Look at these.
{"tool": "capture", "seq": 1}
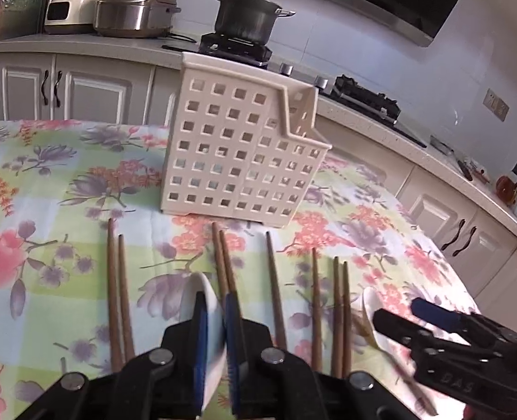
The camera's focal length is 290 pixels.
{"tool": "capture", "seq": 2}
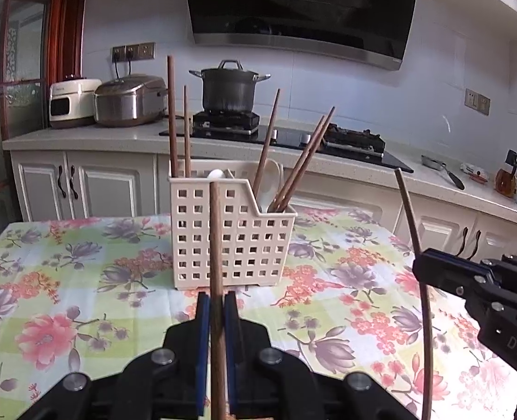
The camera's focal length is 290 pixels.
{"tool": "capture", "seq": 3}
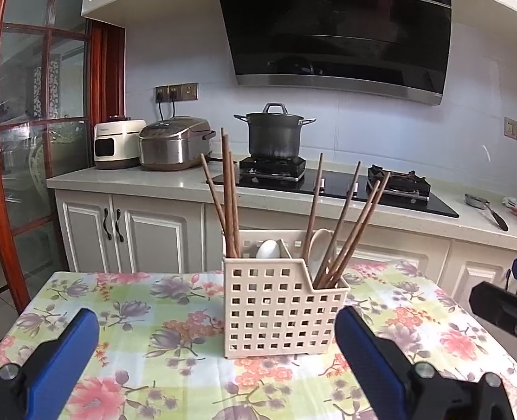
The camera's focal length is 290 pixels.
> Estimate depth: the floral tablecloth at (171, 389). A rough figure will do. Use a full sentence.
Looking through the camera, the floral tablecloth at (171, 389) is about 27 cm away.
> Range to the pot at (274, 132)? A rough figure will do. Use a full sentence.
The range from the camera to the pot at (274, 132) is 95 cm.
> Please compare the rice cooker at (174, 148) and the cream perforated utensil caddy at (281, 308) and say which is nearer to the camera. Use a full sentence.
Between the rice cooker at (174, 148) and the cream perforated utensil caddy at (281, 308), the one that comes first in depth is the cream perforated utensil caddy.
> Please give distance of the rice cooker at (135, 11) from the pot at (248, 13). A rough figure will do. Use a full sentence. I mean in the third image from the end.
A straight line from the rice cooker at (135, 11) to the pot at (248, 13) would be 40 cm long.
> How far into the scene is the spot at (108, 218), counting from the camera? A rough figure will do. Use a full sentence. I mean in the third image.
The spot at (108, 218) appears at a camera distance of 98 cm.
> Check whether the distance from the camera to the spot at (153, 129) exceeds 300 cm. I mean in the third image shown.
No.
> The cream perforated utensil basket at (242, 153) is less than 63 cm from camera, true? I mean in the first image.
Yes.
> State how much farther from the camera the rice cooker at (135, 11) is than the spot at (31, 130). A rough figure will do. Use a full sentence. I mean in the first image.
The difference in camera distance, the rice cooker at (135, 11) minus the spot at (31, 130), is 43 cm.
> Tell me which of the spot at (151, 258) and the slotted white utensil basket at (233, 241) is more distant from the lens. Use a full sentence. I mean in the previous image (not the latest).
Of the two, the spot at (151, 258) and the slotted white utensil basket at (233, 241), the farther is the spot at (151, 258).
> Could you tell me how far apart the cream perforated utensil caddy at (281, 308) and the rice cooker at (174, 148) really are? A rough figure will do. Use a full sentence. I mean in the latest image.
The estimated distance from the rice cooker at (174, 148) to the cream perforated utensil caddy at (281, 308) is 91 cm.
